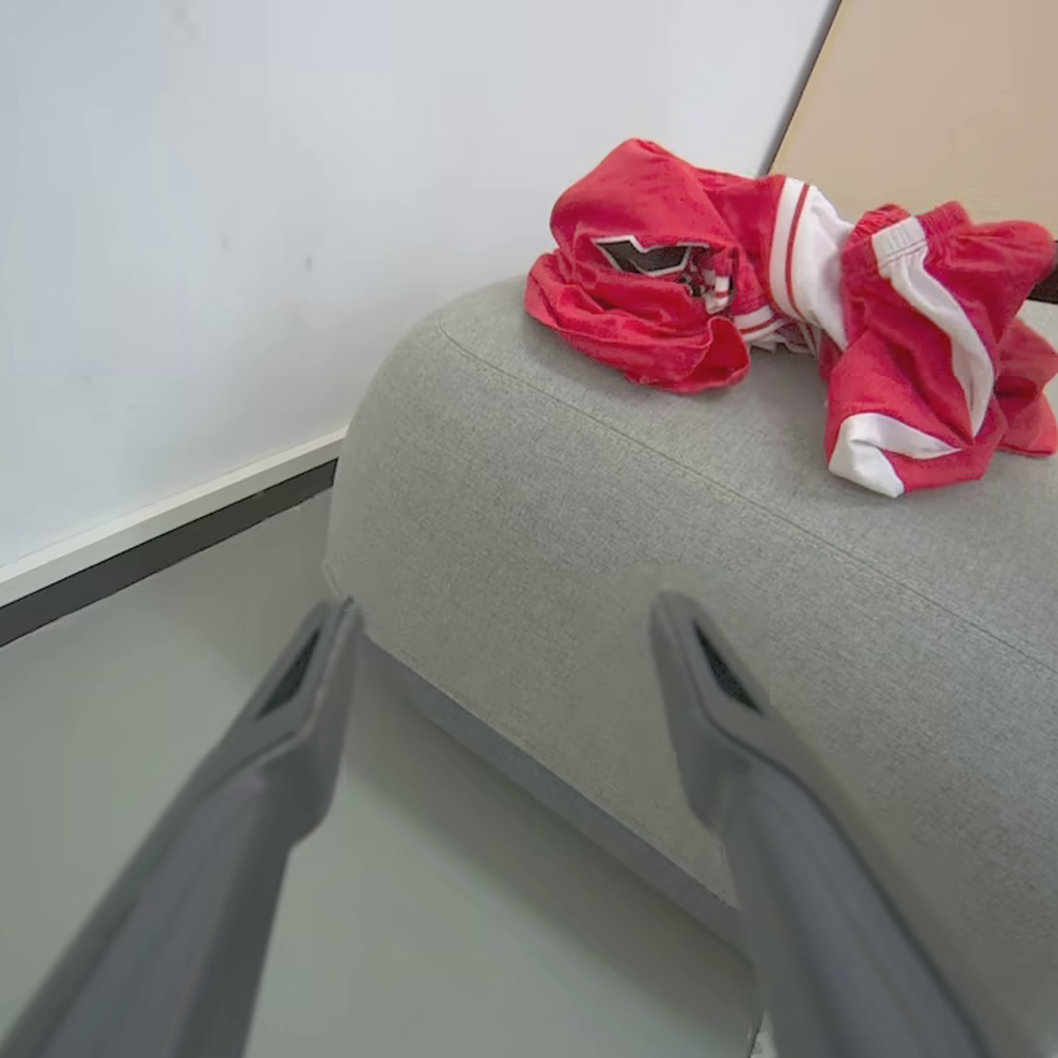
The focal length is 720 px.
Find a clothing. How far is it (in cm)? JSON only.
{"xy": [706, 266], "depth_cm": 39.6}
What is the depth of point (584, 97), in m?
0.824
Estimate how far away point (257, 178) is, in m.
0.538
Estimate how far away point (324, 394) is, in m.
0.745
